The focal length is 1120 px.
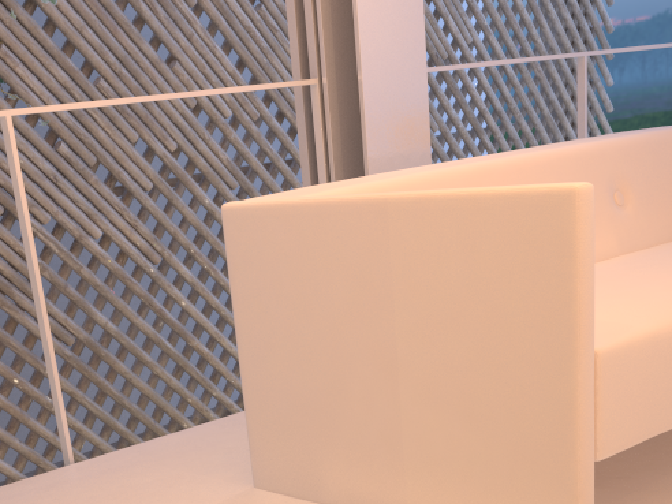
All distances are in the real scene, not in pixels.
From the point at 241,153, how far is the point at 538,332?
2.94m

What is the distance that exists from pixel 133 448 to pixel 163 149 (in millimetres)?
2081

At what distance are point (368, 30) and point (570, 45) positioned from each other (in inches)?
149

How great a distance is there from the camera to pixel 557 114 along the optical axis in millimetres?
5500

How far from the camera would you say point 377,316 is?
4.02 feet

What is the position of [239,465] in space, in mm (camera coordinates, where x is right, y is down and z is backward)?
(-130, 285, -1533)

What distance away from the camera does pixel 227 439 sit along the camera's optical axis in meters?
1.68

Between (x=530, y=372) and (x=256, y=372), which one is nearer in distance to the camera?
(x=530, y=372)

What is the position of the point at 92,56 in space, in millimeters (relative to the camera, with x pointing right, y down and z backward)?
(-702, -529, -3473)

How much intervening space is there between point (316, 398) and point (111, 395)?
2.28 meters

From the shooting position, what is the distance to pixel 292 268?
51.6 inches

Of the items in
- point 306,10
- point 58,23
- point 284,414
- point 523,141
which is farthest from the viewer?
point 523,141

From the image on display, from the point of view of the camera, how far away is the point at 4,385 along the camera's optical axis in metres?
3.25

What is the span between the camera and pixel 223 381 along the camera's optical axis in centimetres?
551

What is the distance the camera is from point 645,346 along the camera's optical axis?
112 cm

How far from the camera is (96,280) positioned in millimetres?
3441

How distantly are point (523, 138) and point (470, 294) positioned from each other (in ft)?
14.2

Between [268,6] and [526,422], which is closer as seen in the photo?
[526,422]

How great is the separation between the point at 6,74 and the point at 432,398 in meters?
2.37

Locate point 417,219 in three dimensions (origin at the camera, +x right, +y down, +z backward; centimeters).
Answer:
(8, -3, -117)

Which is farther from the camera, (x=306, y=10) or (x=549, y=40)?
(x=549, y=40)

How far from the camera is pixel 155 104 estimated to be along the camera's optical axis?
365 centimetres

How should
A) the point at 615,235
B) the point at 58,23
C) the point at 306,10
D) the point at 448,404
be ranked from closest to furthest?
the point at 448,404 → the point at 615,235 → the point at 306,10 → the point at 58,23
